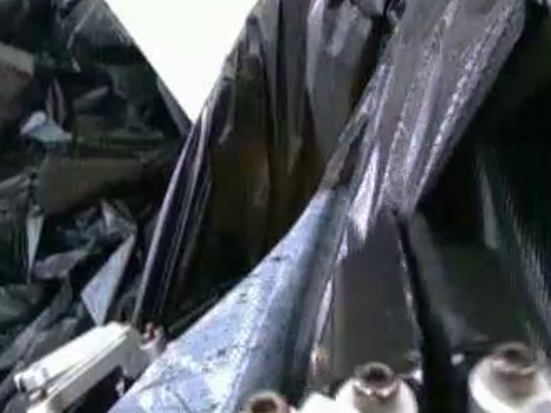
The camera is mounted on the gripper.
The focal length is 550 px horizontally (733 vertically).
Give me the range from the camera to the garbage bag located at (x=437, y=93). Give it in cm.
12.3 cm
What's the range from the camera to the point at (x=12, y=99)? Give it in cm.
72.2 cm
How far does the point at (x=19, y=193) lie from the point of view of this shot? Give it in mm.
751 mm
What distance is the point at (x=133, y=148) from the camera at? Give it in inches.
32.6 in
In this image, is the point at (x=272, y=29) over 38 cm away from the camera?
no
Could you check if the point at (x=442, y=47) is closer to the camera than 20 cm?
yes
